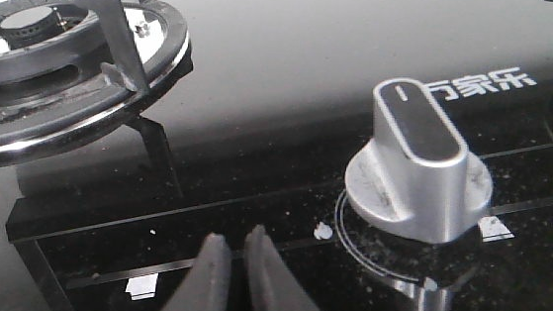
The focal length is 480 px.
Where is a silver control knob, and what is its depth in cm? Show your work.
Position in the image: (417, 183)
Opposite edges: (373, 126), (457, 237)
Apparent size = √((457 − 373)² + (237 − 126)²) = 139 px
Actual size ≈ 4.0 cm
Distance = focal length × actual size / apparent size = 480 × 4.0 / 139 = 13.8 cm
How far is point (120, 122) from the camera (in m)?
0.255
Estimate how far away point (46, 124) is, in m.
0.248
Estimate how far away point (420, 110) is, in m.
0.140
